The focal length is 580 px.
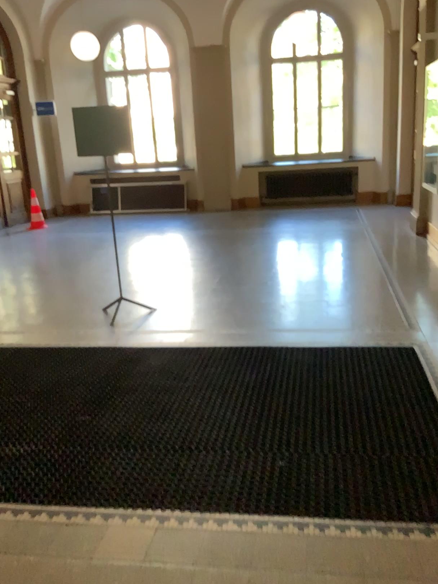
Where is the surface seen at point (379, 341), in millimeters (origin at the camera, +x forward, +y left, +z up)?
(4231, -1180, -362)

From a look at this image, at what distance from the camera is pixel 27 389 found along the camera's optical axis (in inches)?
148

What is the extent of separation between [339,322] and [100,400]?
206cm

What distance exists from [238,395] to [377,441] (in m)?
0.92

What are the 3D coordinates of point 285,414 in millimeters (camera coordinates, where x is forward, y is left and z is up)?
(3194, -366, -678)

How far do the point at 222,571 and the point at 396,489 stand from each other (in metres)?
0.86

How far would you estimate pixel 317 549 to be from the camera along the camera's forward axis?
2.14m

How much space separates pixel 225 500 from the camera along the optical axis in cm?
246

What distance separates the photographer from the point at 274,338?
4383mm

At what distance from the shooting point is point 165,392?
11.8 ft

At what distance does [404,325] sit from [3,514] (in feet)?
10.5

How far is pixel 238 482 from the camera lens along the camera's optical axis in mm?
2590

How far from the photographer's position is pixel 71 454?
2904mm

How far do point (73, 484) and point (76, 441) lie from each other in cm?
42

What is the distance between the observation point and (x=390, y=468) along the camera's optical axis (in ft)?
8.58

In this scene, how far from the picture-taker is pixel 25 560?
7.15 ft

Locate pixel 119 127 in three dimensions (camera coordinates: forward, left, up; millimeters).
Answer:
(4934, 835, 1387)

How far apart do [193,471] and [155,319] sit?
240 centimetres
